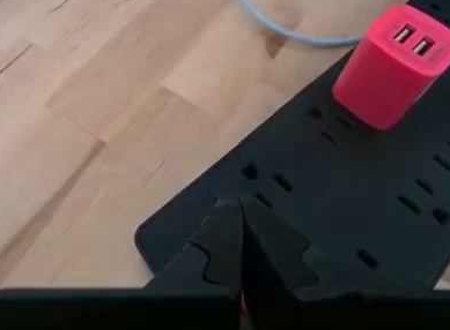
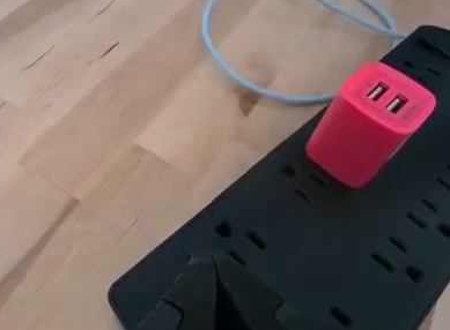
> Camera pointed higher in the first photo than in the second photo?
no
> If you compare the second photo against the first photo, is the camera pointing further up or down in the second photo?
up
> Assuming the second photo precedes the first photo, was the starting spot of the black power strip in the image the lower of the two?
yes
